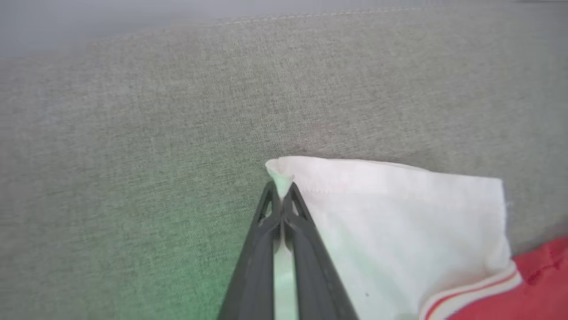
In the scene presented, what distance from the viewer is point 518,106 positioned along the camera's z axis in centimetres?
16.3

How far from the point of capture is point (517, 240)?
0.449 ft

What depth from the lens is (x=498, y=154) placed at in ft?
0.512

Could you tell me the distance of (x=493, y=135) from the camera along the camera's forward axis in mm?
157

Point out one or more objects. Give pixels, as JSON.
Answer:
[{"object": "white sleeve", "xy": [399, 222]}]

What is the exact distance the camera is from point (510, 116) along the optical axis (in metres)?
0.160

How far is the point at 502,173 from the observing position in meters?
0.154

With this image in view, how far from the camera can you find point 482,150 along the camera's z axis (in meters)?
0.153

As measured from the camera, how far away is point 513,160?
15.7cm
